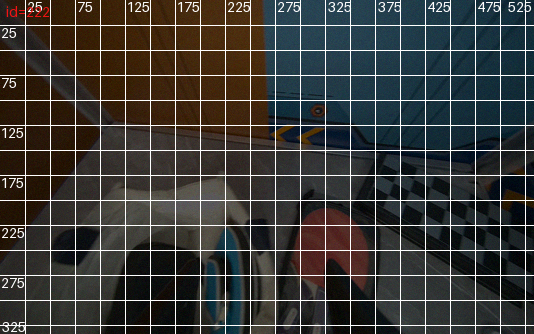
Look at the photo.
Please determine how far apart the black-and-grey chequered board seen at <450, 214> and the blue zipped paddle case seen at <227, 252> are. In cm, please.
Around 47.8cm

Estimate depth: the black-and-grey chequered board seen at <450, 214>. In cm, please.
Around 40.5cm

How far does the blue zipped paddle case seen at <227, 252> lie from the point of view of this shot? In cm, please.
Around 29.0cm

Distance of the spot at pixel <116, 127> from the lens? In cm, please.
Around 66.8cm

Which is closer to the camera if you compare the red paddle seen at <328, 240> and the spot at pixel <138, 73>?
The red paddle seen at <328, 240>

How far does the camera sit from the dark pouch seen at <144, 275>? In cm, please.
Around 28.4cm

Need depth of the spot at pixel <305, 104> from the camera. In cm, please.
Around 48.9cm

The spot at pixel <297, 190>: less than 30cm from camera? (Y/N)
N

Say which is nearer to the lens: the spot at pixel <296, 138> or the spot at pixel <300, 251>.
The spot at pixel <300, 251>

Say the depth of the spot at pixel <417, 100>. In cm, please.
Around 42.5cm

